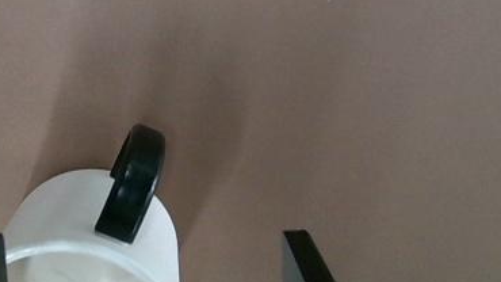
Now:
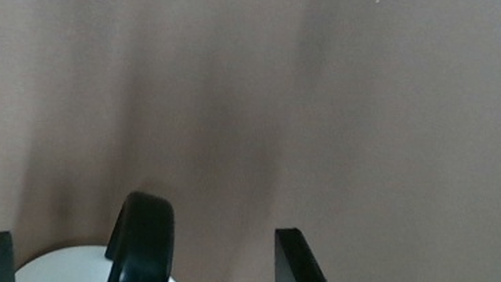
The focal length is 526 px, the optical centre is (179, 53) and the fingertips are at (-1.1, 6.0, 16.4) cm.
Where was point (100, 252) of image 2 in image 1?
[106, 173]
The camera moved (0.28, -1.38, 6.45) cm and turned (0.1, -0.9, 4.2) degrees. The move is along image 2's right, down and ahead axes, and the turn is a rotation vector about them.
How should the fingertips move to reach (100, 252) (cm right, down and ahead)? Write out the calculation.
Match in image 1: (106, 173)
Lens distortion: small
Without the rotation = (106, 173) rotated by (-0.1, 0.9, -4.2) degrees = (123, 178)
Shift in y = 178 - 252 = -74 px
Pixels from centre = 178 - 53 = 125 px
Depth = (focal length · move down - pixels from centre · move ahead) / shift = (526 · (-1.38) - 125 · 6.45) / (-74) = (-725.88 - 806.25) / (-74) = -1532.13 / (-74) = 20.7 cm
Right of the camera = (x - centre x) · depth / focal length = (100 - 179) · 20.7 / 526 = -3.1 cm
Down from the camera = (y - centre y) · depth / focal length = (252 - 53) · 20.7 / 526 = 7.8 cm
From the fingertips = (right, down, depth) - fingertips = (-3.1, 7.8, 20.7) - (-1.1, 6.0, 16.4) = (-2.0, 1.8, 4.3) cm
Would closing now pinch that exact spot? no
